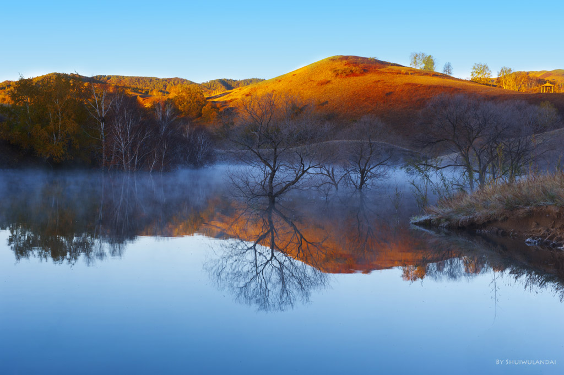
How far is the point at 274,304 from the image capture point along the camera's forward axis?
731 cm

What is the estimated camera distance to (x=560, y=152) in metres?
30.8

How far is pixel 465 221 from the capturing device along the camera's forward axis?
1388 cm

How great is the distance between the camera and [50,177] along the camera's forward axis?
3962 cm

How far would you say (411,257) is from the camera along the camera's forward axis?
34.8 feet

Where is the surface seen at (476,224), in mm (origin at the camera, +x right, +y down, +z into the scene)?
(5654, 1091, 13805)

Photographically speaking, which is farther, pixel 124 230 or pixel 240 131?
pixel 240 131

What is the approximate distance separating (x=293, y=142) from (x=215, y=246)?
11154 mm

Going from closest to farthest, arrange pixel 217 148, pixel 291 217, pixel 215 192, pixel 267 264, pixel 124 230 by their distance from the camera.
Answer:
1. pixel 267 264
2. pixel 124 230
3. pixel 291 217
4. pixel 215 192
5. pixel 217 148

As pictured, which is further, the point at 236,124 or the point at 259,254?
the point at 236,124

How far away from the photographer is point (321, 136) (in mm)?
27469

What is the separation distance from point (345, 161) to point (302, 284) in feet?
96.3

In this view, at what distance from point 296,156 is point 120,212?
23.7 meters

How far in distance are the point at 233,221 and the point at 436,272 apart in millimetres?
8686

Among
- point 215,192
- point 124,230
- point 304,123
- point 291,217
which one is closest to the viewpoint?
point 124,230

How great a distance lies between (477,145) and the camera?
40.4 m

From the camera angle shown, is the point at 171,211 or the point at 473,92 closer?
the point at 171,211

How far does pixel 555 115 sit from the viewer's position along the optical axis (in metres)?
61.8

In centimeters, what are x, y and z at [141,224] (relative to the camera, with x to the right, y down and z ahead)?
(-448, 120, 1513)

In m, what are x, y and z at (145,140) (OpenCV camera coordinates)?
(-13.94, -4.84, 48.47)

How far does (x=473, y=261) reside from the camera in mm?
10164

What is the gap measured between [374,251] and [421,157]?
21159 mm

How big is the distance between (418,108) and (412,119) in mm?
4459
